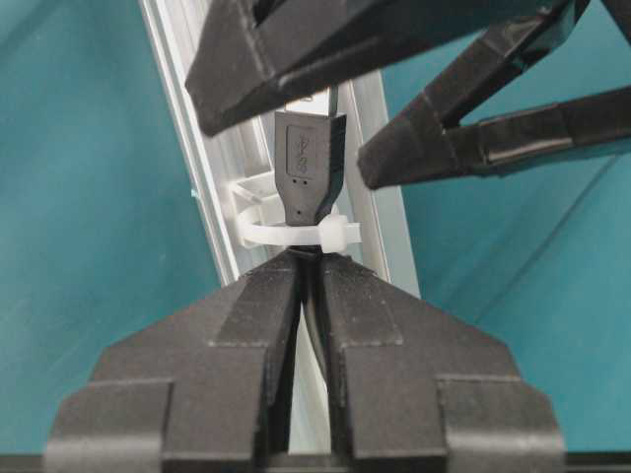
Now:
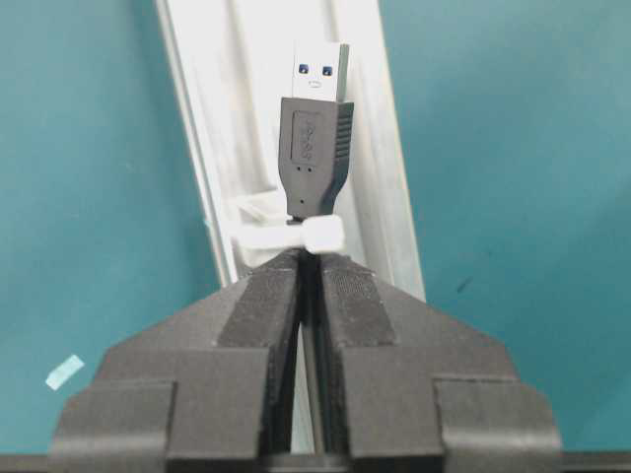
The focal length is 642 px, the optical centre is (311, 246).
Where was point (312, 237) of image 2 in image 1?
moved
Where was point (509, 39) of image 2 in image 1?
out of view
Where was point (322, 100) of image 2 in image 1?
moved
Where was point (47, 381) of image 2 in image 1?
out of view
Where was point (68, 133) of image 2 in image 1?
out of view
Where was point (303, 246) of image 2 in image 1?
moved
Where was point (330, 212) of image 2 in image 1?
moved
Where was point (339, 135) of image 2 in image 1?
moved
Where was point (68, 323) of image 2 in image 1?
out of view
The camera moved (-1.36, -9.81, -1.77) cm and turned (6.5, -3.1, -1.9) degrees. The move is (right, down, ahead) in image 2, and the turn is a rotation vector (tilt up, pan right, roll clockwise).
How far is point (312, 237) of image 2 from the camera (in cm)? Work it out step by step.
Match in image 1: it moved, so can't triangulate
Estimated depth ~ 13.2 cm
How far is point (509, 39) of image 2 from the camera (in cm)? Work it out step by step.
Match in image 1: out of view, so can't triangulate
Estimated depth ~ 23.2 cm
